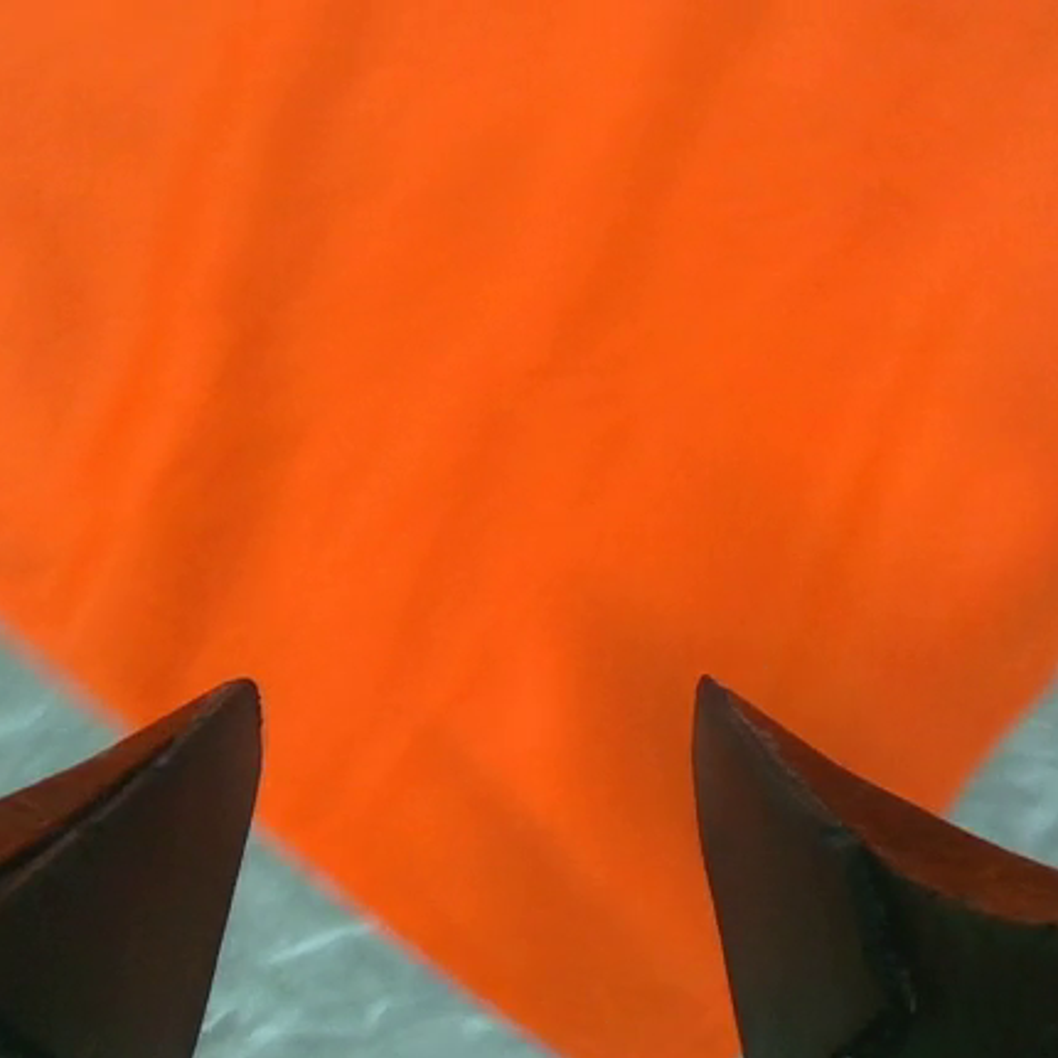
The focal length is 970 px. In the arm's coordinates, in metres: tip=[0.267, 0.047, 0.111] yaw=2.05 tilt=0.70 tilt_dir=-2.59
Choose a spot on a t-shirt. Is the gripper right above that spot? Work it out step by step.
T-shirt: pixel (515, 321)
Going straight down, the gripper lands at: (514, 585)
Gap right in the image ≈ 0.001 m
Gap up in the image ≈ 0.066 m
Image right, in the arm's axes = (cos(yaw), sin(yaw)) = (cos(2.05), sin(2.05)) = (-0.461, 0.887)
Image up, in the arm's axes = (-sin(yaw), cos(yaw)) = (-0.887, -0.461)
Move = gap right × image right + gap up × image up = 0.001 × (-0.461, 0.887) + 0.066 × (-0.887, -0.461) = (-0.059, -0.030) m
Target = tip + move = (0.267, 0.047) + (-0.059, -0.030) = (0.208, 0.017) m
Length of the move = √((-0.059)² + (-0.030)²) = 0.066 m
Lined up (within 0.02 m)? 0.066 ≥ 0.02, so no
